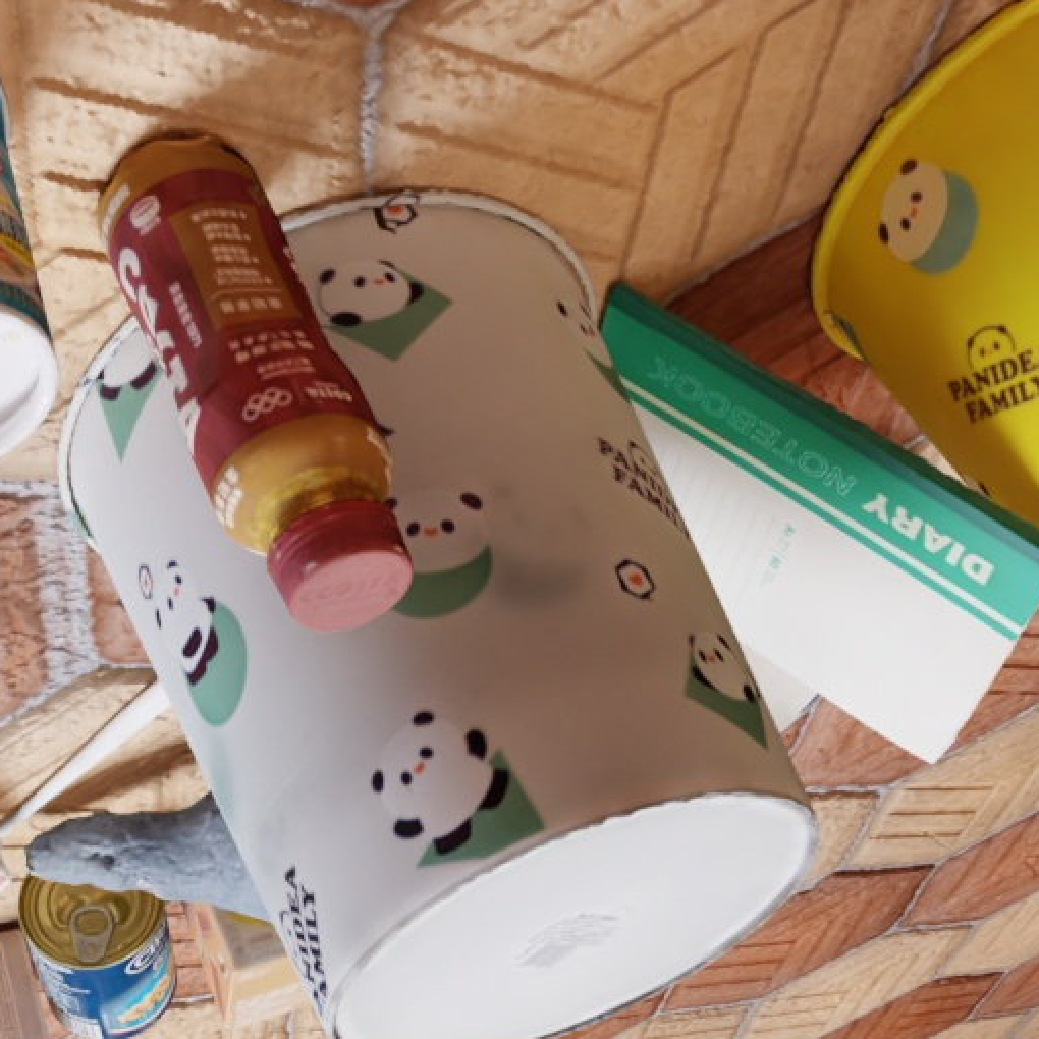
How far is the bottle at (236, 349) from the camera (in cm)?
59.0
